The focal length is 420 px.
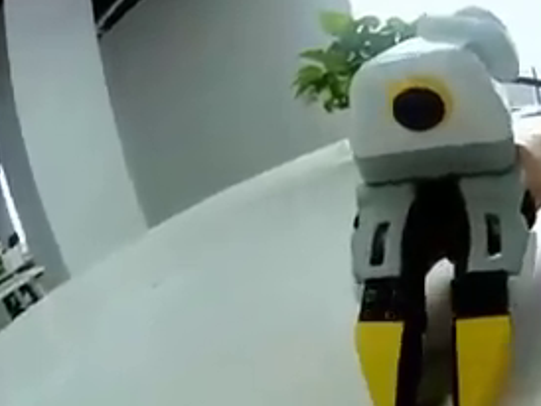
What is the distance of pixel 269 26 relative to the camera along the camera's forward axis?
2.600m

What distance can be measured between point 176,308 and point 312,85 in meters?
0.770

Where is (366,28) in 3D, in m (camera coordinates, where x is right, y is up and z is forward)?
(0.190, 0.417, 0.913)

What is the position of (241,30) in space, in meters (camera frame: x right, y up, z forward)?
(-0.268, 1.165, 2.688)

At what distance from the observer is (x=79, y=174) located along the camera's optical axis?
2763mm

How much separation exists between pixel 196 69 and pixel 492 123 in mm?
2968

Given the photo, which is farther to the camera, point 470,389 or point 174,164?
point 174,164

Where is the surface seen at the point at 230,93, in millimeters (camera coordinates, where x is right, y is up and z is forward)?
(-313, 754, 2840)

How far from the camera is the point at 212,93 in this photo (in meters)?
2.901

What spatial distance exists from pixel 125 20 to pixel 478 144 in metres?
3.562

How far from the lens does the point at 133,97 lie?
3206mm

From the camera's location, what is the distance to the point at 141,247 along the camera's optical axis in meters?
0.826

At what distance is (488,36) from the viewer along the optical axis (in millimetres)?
171

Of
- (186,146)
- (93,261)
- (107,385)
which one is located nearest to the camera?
(107,385)

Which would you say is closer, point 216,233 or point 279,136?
point 216,233

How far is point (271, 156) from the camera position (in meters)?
2.831

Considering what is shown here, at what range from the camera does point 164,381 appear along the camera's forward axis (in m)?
0.250

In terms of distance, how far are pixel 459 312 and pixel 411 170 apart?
82mm

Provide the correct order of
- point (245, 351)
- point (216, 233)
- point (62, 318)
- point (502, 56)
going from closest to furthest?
1. point (502, 56)
2. point (245, 351)
3. point (62, 318)
4. point (216, 233)

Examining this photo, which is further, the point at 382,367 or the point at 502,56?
the point at 502,56

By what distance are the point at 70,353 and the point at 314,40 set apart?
8.018 ft

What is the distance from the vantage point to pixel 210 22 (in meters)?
2.777

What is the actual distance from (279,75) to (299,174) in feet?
5.964
